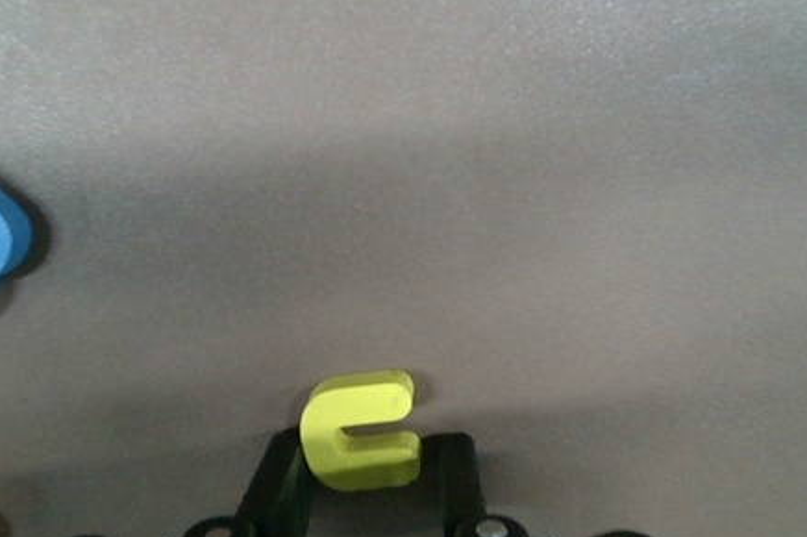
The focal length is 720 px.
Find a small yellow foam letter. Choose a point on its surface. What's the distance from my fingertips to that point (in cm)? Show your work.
Where the fingertips would meet: at (369, 469), depth ≈ 16.4 cm
Small yellow foam letter: at (348, 463), depth ≈ 14.7 cm
Forward = object depth - fingertip depth = 14.7 - 16.4 = -1.7 cm
Right of the fingertips ≈ -0.3 cm
Down from the fingertips ≈ -0.7 cm
Total distance = √(forward² + right² + down²) = √((-1.7)² + (-0.3)² + (-0.7)²) = 1.9 cm
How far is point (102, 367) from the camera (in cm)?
15.6
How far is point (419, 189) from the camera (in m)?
0.15
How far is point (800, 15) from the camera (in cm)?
13.8
